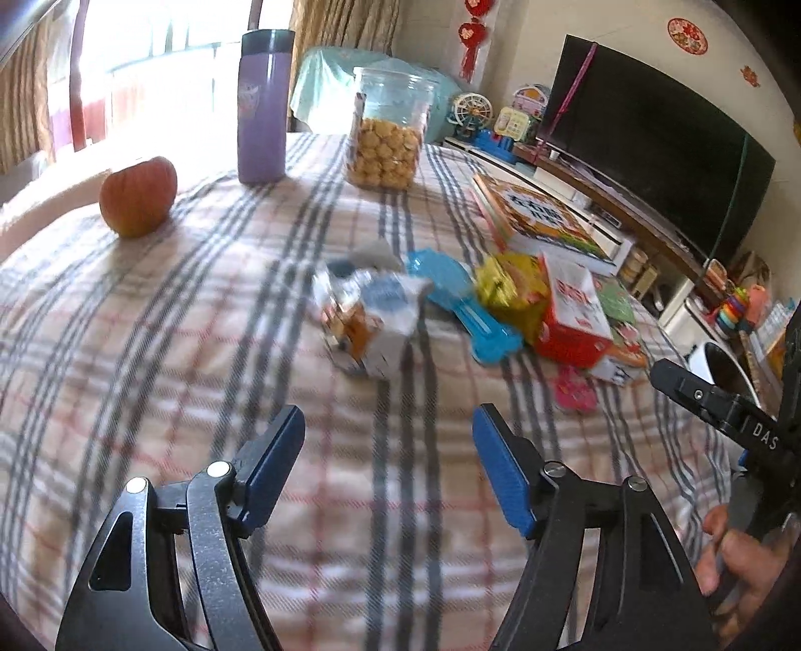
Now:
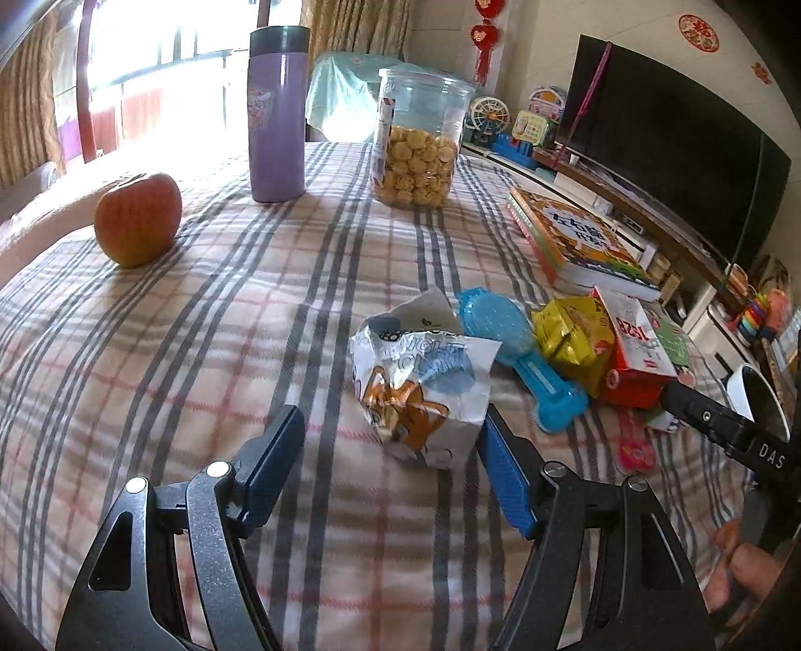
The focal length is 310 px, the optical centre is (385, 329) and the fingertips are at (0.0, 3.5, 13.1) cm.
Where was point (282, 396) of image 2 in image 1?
[255, 324]
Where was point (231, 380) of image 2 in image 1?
[214, 313]
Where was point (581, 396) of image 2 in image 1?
[516, 338]
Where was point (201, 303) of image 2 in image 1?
[192, 260]
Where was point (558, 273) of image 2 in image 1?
[508, 243]
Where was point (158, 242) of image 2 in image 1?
[155, 215]
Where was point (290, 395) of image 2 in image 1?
[262, 323]
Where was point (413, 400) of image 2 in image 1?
[356, 315]
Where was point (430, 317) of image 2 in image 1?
[378, 262]
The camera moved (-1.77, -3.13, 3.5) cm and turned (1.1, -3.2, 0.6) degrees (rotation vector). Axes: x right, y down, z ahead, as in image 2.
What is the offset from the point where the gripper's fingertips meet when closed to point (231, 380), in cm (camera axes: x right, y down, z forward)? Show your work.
In image 1: (214, 313)
Lens distortion: too large to triangulate
Depth ≈ 14.1 cm
Right of the camera ≈ -7.8 cm
Down from the camera ≈ 2.6 cm
From the fingertips = (right, down, depth) - fingertips = (-7.8, 2.6, 14.1) - (0.0, 3.5, 13.1) = (-7.8, -0.9, 1.0) cm
Would closing now pinch that exact spot? no
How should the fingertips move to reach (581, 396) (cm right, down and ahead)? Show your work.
In image 1: (516, 338)
Lens distortion: too large to triangulate
Depth ≈ 14.9 cm
Right of the camera ≈ 11.3 cm
Down from the camera ≈ 3.8 cm
From the fingertips = (right, down, depth) - fingertips = (11.3, 3.8, 14.9) - (0.0, 3.5, 13.1) = (11.3, 0.3, 1.8) cm
Would closing now pinch that exact spot? no
